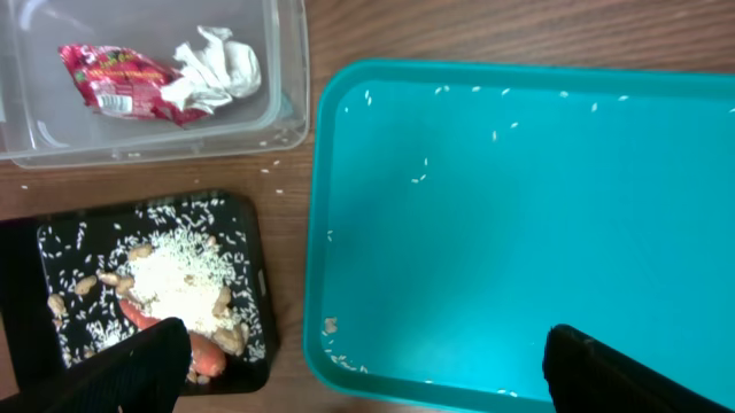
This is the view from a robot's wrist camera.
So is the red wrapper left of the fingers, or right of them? left
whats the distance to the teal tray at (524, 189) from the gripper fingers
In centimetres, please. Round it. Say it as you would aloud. twenty-six centimetres
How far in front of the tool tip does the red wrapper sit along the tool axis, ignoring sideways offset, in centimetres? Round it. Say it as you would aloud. twenty-eight centimetres
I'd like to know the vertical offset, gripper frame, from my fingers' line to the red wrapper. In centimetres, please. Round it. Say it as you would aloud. up three centimetres
